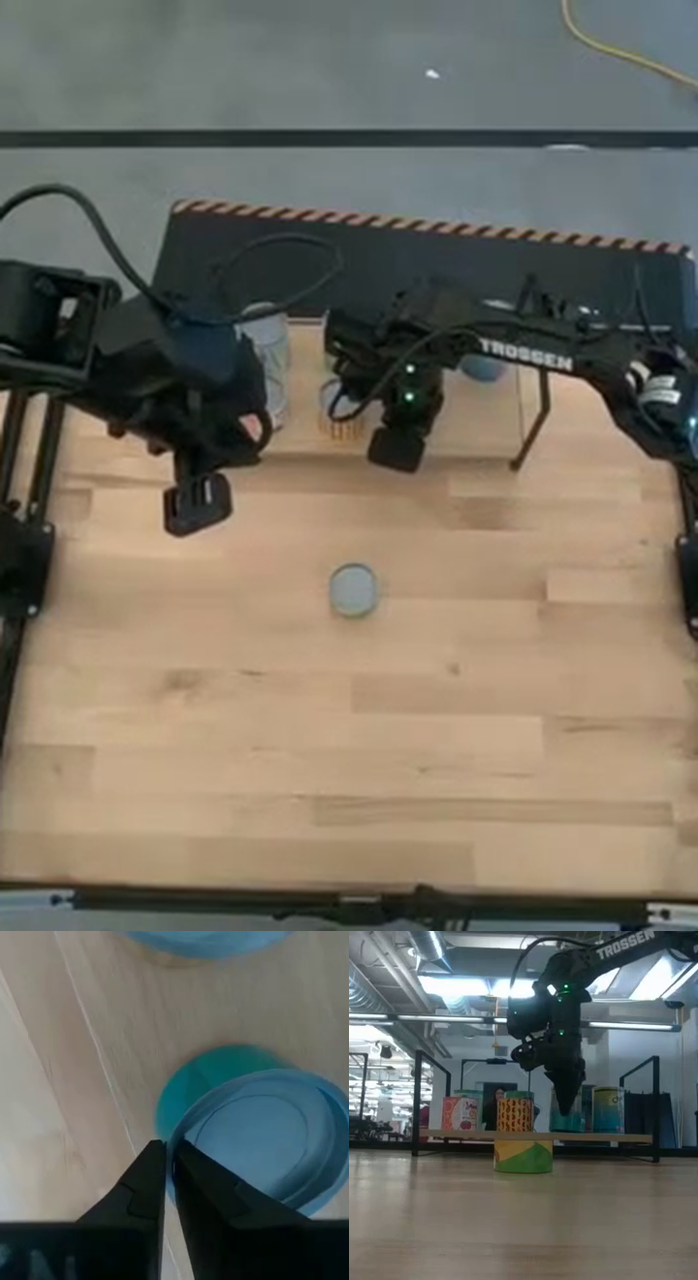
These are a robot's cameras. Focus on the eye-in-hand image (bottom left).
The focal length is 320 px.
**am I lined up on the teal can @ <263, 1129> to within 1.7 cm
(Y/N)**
N

